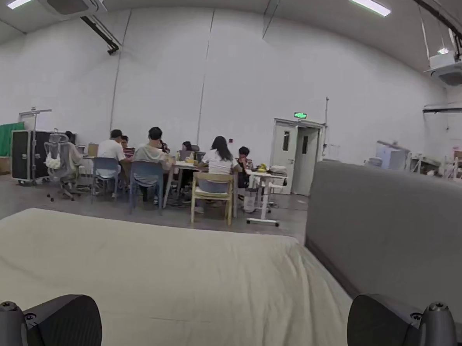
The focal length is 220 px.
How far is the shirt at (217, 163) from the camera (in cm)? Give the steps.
Actual size ~ 41.5 cm
Edge pixels: (203, 157), (231, 170)
Apparent size = sqrt((231 - 203)**2 + (170 - 157)**2) = 31 px
Distance = focal length * actual size / apparent size = 220 * 41.5 / 31 = 294.5 cm
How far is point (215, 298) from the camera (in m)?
0.708
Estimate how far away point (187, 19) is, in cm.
508.8
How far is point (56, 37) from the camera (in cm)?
479.5
